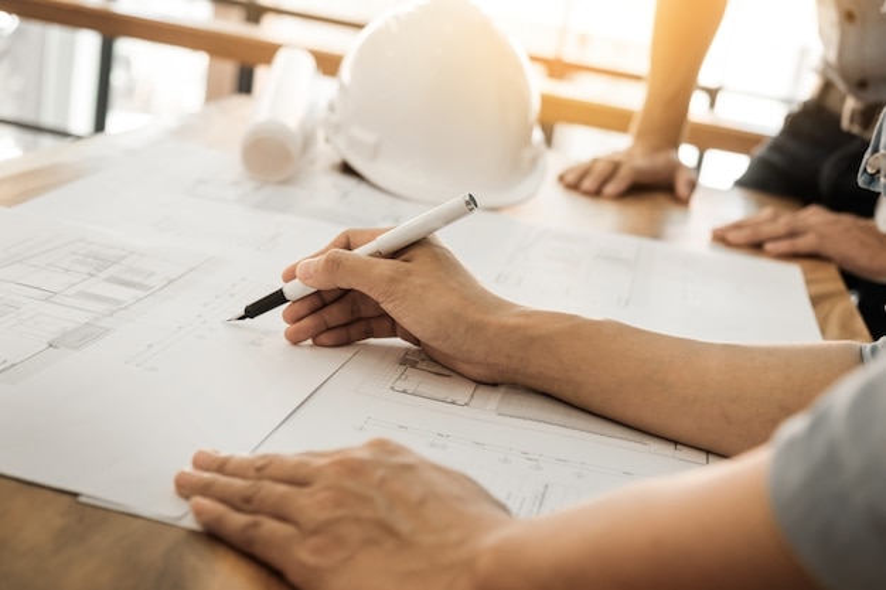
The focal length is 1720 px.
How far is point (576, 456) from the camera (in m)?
1.086
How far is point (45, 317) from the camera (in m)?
1.163
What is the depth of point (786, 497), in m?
0.786
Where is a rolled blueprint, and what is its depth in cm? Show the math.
Pixel: (282, 118)
Endpoints: (265, 181), (300, 50)
Size in the image = √((300 − 265)² + (181 − 50)²) = 136 px
Actual size ≈ 13.0 cm
Depth = focal length × actual size ÷ size in the image = 1720 × 13.0 ÷ 136 = 164.4 cm
